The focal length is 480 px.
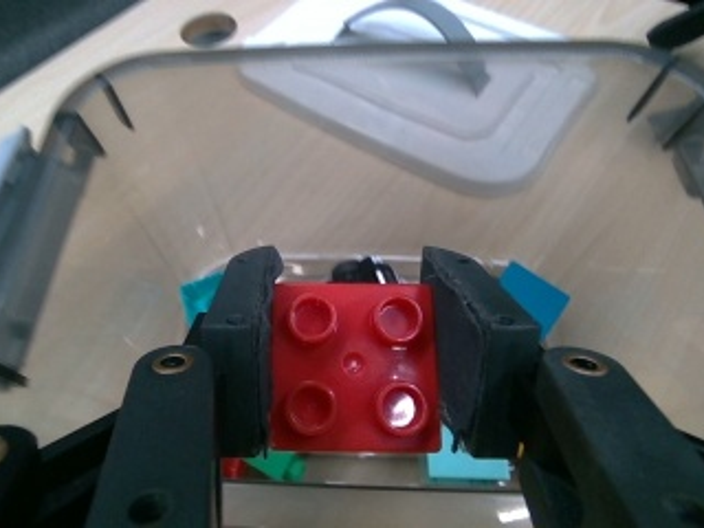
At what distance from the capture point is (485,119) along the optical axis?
0.214 m

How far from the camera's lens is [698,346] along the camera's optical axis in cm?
17.8

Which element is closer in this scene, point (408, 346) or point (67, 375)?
point (408, 346)

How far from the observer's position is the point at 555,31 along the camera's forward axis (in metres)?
0.397

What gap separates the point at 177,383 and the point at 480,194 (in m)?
0.248

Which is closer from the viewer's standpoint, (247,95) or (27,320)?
(27,320)

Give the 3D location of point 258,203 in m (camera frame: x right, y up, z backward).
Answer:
(-0.052, 0.033, -0.258)

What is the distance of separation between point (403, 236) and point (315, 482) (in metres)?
0.148

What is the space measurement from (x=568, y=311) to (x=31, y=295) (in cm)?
24.8

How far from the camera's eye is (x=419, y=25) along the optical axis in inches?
15.29

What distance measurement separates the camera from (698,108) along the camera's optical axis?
6.88 inches

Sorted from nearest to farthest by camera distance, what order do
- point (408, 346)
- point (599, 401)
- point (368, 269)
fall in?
point (599, 401) < point (408, 346) < point (368, 269)

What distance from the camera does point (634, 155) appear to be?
0.681 ft

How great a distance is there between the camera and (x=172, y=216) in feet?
0.781

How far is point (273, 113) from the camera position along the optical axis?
20.5 cm

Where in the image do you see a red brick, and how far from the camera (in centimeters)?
[353, 368], 9.3 centimeters

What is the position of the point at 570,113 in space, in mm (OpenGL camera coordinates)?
(91, 64, -210)

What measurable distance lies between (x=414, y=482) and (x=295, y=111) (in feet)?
0.581
